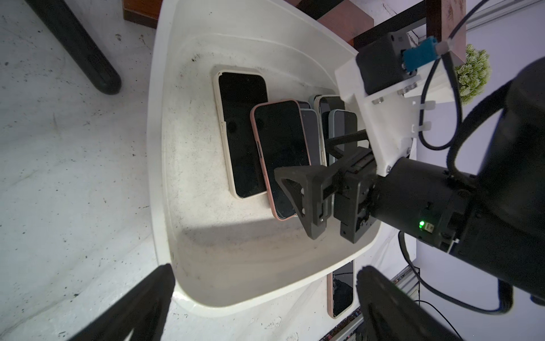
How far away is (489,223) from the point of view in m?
0.117

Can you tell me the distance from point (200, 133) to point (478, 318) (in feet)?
2.963

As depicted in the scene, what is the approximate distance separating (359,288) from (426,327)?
30 millimetres

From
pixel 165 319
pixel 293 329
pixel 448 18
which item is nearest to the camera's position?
pixel 165 319

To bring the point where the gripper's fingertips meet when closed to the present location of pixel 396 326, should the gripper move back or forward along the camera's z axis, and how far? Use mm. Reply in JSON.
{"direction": "back", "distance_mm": 23}

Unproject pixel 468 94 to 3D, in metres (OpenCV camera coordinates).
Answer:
(0.480, -0.166, 0.457)

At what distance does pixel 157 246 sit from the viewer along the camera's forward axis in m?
0.133

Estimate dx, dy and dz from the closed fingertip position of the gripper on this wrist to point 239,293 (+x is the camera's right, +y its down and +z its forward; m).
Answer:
(-0.027, 0.061, 0.085)

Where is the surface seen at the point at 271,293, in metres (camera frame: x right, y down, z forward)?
(0.003, 0.116, 0.189)

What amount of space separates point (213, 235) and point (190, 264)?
0.045m

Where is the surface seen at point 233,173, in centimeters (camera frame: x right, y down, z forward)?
(-4.4, 0.7, 24.1)

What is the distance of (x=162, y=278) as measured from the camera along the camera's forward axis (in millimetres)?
83

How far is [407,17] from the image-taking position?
0.309 meters

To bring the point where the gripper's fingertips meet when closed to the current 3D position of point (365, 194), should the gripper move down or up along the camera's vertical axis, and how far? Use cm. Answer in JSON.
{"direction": "up", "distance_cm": 3.0}

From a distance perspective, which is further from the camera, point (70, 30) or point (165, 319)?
point (70, 30)

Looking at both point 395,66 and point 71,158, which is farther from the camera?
point 71,158

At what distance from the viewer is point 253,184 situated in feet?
0.845

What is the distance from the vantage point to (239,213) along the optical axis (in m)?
0.257

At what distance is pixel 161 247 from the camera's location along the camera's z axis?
0.439ft

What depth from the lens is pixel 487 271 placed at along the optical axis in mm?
120

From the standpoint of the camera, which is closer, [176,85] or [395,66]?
[395,66]

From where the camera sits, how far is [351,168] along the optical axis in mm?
160

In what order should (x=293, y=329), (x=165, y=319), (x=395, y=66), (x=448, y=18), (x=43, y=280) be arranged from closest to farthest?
1. (x=165, y=319)
2. (x=395, y=66)
3. (x=43, y=280)
4. (x=448, y=18)
5. (x=293, y=329)

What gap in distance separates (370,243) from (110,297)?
1.107ft

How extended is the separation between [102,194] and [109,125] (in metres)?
0.060

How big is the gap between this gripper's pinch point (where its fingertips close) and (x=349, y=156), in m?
0.126

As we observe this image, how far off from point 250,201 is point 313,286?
20.6 centimetres
